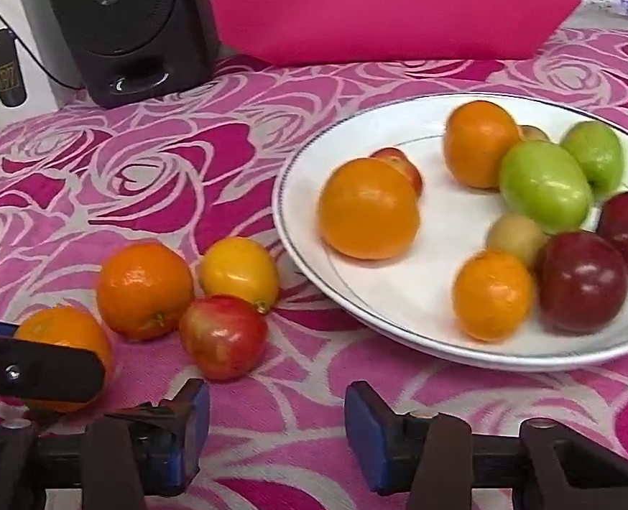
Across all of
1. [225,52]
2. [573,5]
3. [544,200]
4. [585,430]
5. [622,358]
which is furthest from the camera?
[225,52]

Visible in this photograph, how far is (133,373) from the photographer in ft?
0.65

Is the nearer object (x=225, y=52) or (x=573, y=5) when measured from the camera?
(x=573, y=5)

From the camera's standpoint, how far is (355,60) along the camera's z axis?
0.41 m

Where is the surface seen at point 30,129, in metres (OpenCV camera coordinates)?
(-0.262, -0.118, 0.439)

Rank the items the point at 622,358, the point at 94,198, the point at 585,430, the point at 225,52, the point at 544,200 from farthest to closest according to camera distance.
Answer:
the point at 225,52
the point at 94,198
the point at 544,200
the point at 622,358
the point at 585,430

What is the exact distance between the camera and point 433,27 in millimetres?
383

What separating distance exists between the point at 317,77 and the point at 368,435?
13.40 inches

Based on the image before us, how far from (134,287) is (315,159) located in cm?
11.3

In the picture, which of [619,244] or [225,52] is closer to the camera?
[619,244]

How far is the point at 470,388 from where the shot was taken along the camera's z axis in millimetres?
171

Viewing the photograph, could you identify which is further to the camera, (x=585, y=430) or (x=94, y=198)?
(x=94, y=198)

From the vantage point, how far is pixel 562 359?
14.6cm

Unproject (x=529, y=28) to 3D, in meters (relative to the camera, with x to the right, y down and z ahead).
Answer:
(0.169, -0.175, 0.367)

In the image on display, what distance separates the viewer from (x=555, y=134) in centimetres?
27.5

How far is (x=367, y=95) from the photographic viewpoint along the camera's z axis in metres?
0.36

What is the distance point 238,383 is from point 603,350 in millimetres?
125

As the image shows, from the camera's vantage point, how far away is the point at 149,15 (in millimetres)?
395

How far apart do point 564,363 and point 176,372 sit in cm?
13.8

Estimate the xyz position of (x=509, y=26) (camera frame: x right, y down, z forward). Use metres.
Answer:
(0.154, -0.176, 0.369)

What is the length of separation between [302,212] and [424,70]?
21.2 cm

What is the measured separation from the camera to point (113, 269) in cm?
20.6

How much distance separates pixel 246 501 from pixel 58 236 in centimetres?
20.9
